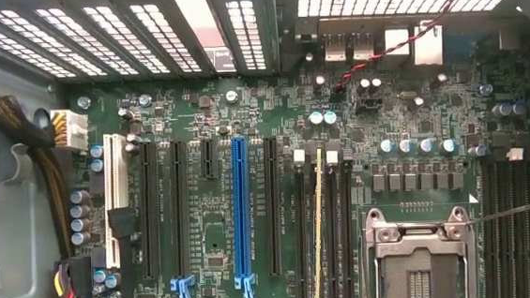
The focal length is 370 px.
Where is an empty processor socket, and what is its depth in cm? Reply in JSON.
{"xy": [420, 282], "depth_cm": 24.4}
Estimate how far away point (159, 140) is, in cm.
24.9
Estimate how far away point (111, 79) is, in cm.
24.4
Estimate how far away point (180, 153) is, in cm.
24.0
